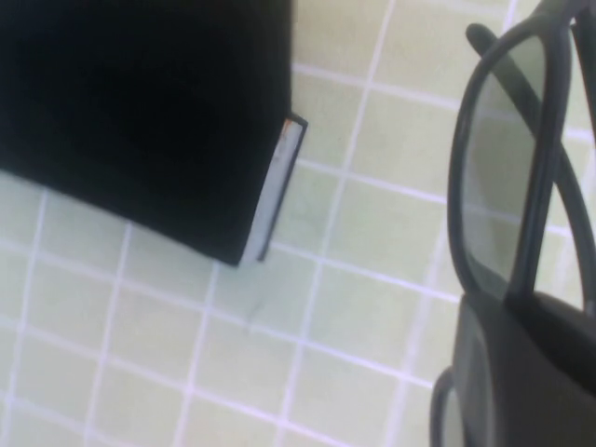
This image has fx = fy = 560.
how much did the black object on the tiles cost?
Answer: can't tell from the photo
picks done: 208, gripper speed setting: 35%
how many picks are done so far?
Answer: 208 picks are done so far.
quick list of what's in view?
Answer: black boxy object, gripper fingers, tiled surface
How far is the point at (141, 103) from me, looking through this camera? Roughly is fine. Use a full sentence.
Answer: Seen from the camera, the point at (141, 103) lies at a depth of 263 millimetres.
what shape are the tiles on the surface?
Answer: They're square, laid out in a grid.
